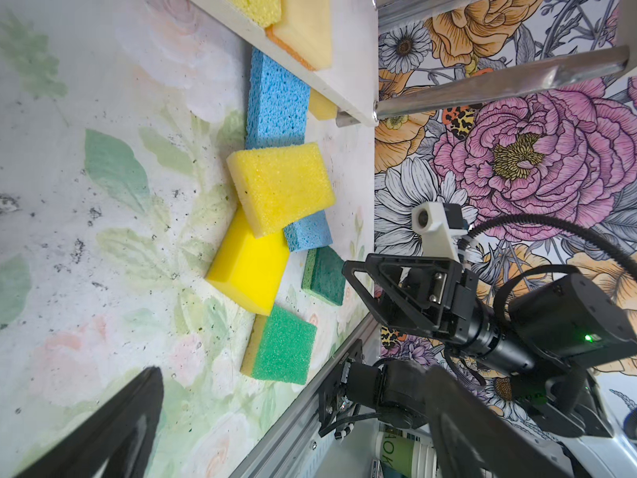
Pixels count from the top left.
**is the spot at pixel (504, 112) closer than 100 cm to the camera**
yes

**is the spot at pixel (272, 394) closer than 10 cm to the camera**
no

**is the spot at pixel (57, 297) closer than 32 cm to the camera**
yes

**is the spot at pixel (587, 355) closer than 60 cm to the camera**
yes

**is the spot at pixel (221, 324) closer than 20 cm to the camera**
no

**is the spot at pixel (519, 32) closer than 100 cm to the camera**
yes

